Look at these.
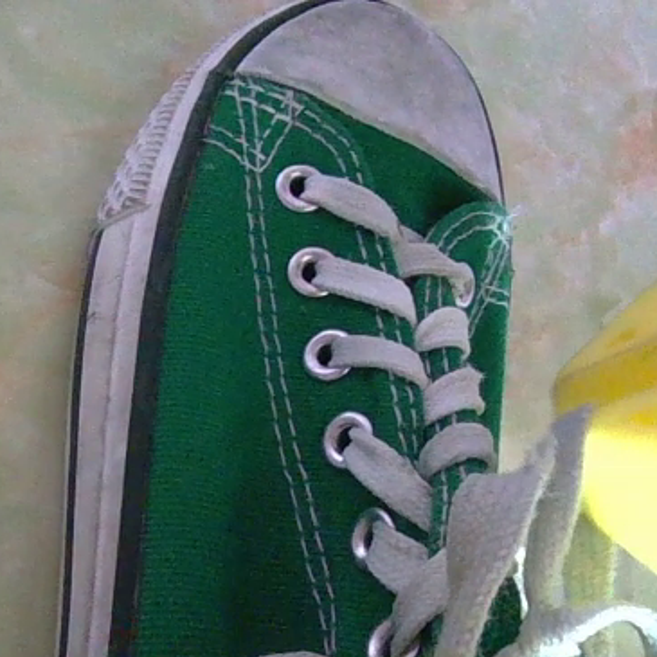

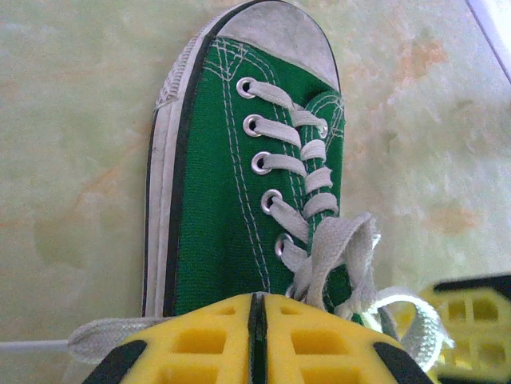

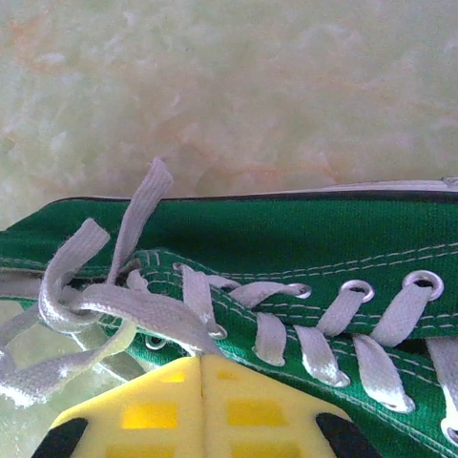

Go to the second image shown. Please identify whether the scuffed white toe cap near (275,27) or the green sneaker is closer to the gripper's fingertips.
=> The green sneaker.
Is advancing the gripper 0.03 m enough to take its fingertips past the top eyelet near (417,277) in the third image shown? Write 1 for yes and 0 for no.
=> 1
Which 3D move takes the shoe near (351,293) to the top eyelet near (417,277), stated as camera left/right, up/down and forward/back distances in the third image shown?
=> Right 0.017 m, then up 0.005 m, then back 0.003 m.
